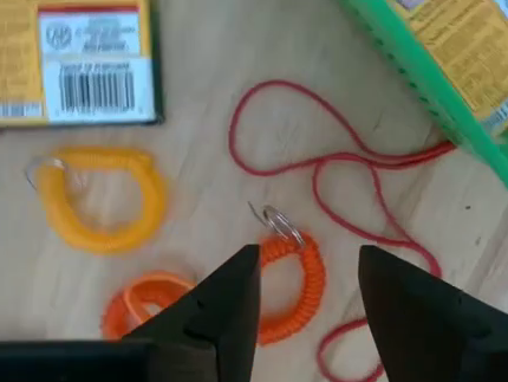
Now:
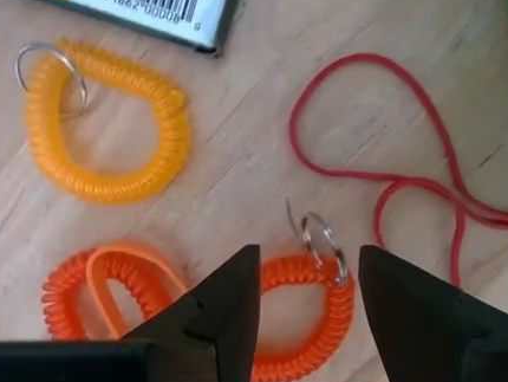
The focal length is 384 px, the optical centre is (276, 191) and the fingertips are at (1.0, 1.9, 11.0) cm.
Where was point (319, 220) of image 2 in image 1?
[273, 209]
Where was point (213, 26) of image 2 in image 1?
[150, 105]
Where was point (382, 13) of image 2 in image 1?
[263, 51]
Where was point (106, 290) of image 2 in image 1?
[146, 313]
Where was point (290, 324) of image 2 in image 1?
[281, 289]
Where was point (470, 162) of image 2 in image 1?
[366, 129]
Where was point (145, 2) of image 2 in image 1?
[99, 107]
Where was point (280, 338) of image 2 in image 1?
[277, 302]
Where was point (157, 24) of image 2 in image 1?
[112, 117]
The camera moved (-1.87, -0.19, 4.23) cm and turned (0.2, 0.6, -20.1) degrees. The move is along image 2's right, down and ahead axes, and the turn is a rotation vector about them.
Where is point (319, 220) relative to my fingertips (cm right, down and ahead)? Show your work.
Match in image 1: (273, 209)
Lens distortion: small
Without the rotation = (273, 209) rotated by (-0.2, -0.6, 20.1) degrees = (263, 207)
Parallax in x = 263 − 319 = -56 px
Pixels from centre = 263 − 276 = -13 px
Depth = (focal length × move right − pixels from centre × move ahead) / parallax = (384 × (-1.87) − (-13) × 4.23) / (-56) = (-718.08 − (-54.99)) / (-56) = -663.09 / (-56) = 11.8 cm
Right of the camera = (x − centre x) × depth / focal length = (319 − 276) × 11.8 / 384 = 1.3 cm
Down from the camera = (y − centre y) × depth / focal length = (220 − 191) × 11.8 / 384 = 0.9 cm
From the fingertips = (right, down, depth) − fingertips = (1.3, 0.9, 11.8) − (1.0, 1.9, 11.0) = (0.3, -1.0, 0.8) cm
Between the fingers? maybe
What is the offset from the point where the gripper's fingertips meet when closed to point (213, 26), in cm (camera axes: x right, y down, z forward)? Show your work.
Match in image 1: (150, 105)
Lens distortion: small
Without the rotation = (150, 105) rotated by (-0.2, -0.6, 20.1) degrees = (183, 67)
Parallax in y = 67 − 26 = 41 px
Pixels from centre = 67 − 191 = -124 px
Depth = (focal length × move down − pixels from centre × move ahead) / parallax = (384 × (-0.19) − (-124) × 4.23) / 41 = (-72.96 − (-524.52)) / 41 = 451.56 / 41 = 11.0 cm
Right of the camera = (x − centre x) × depth / focal length = (213 − 276) × 11.0 / 384 = -1.8 cm
Down from the camera = (y − centre y) × depth / focal length = (26 − 191) × 11.0 / 384 = -4.7 cm
From the fingertips = (right, down, depth) − fingertips = (-1.8, -4.7, 11.0) − (1.0, 1.9, 11.0) = (-2.8, -6.6, 0.0) cm
Between the fingers? no
